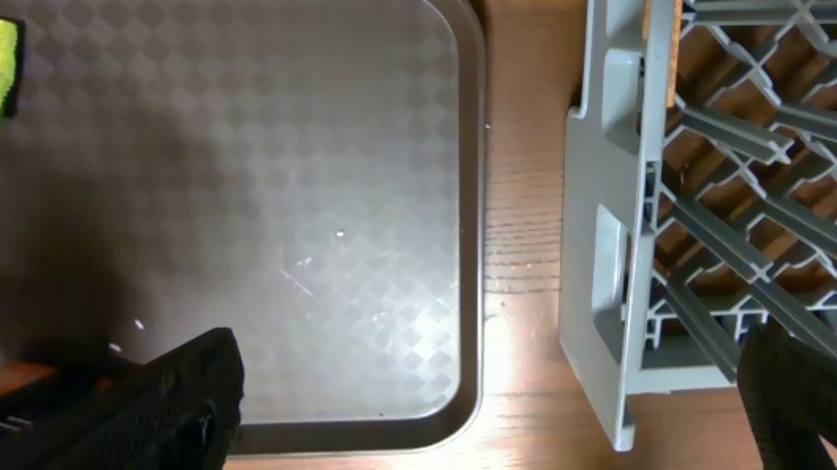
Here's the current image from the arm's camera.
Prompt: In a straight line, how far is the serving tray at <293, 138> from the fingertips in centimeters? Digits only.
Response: 22.3

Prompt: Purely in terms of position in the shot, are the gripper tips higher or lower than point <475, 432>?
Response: higher

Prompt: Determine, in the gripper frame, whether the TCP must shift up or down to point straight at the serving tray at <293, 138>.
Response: down

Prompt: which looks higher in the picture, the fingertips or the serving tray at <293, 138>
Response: the serving tray at <293, 138>

